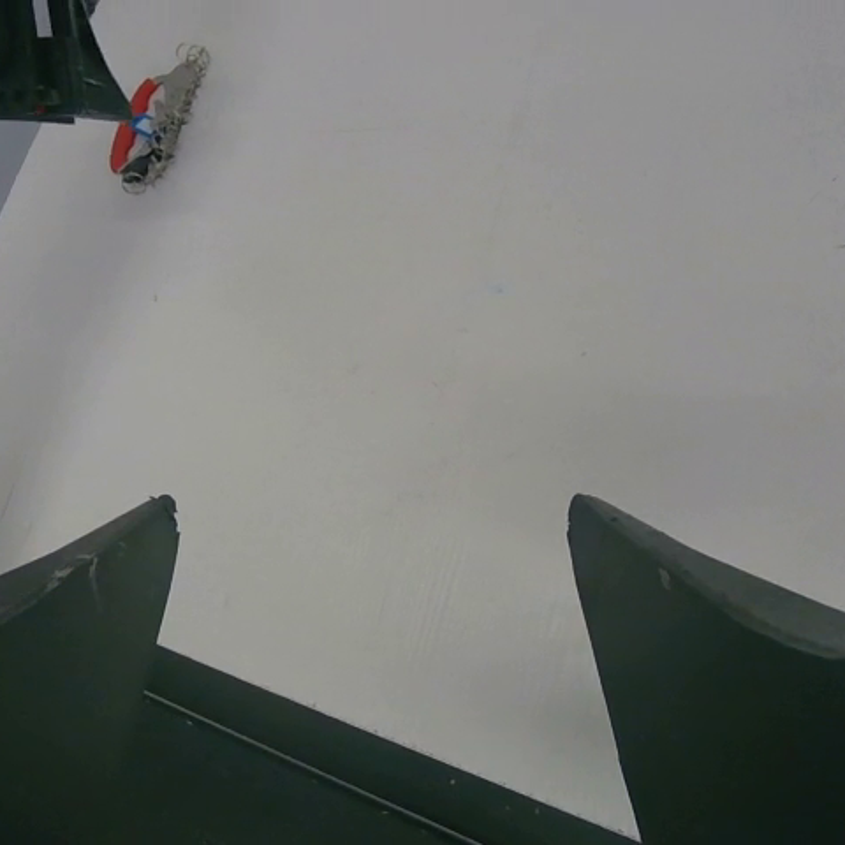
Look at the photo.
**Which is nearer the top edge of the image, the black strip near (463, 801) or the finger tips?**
The finger tips are closer to the top edge than the black strip near (463, 801).

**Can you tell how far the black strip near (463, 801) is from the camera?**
The depth of the black strip near (463, 801) is 379 mm.

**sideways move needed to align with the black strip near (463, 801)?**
Measured left/right from the fingertips, the black strip near (463, 801) sits 50 mm to the right.

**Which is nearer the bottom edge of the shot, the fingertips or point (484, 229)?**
The fingertips are nearer the bottom of the shot than point (484, 229).

